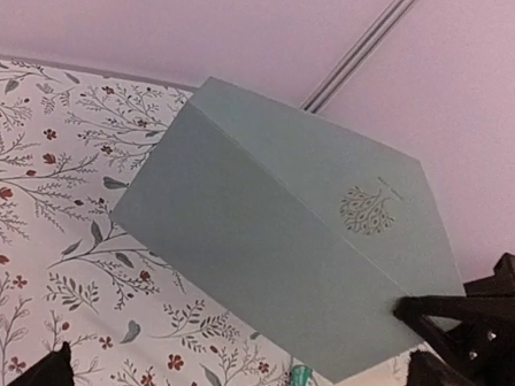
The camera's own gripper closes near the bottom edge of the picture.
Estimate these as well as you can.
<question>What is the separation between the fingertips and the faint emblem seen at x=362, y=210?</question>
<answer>126 mm</answer>
